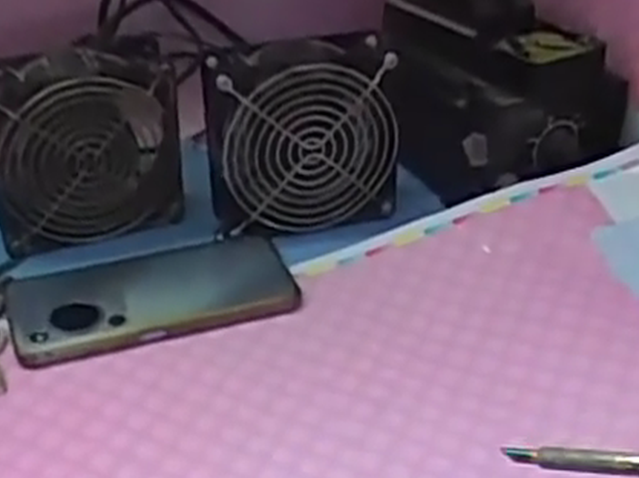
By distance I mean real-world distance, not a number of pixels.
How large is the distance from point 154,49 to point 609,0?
1.086 ft

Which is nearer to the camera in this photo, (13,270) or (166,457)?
(166,457)

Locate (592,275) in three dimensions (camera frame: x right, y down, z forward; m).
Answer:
(0.163, 0.022, 0.605)

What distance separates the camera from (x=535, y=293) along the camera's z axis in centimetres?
59.0

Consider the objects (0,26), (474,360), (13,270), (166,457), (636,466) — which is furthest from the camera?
(0,26)

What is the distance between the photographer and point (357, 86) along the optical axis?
62.4 cm

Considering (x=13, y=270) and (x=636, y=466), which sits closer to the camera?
(x=636, y=466)

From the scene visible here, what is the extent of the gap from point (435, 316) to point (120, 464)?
20.6 centimetres

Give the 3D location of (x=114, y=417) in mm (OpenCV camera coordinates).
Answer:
(-106, 93, 517)

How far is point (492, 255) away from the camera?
0.620 meters

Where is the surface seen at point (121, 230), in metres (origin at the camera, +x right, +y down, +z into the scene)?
(-0.128, -0.005, 0.650)

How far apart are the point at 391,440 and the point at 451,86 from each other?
0.272m

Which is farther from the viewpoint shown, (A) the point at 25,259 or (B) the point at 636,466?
(A) the point at 25,259

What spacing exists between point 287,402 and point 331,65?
0.208 m

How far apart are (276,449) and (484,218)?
0.737 ft

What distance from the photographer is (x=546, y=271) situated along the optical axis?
0.605m

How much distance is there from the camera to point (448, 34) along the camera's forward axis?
0.688m

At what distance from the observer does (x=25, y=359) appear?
0.552 m

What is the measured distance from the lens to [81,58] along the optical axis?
24.25 inches

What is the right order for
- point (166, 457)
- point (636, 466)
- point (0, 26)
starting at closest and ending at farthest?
point (636, 466), point (166, 457), point (0, 26)

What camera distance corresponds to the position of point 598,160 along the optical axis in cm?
65.9

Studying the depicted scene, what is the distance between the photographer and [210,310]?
0.594 metres

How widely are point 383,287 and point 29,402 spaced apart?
0.706 feet
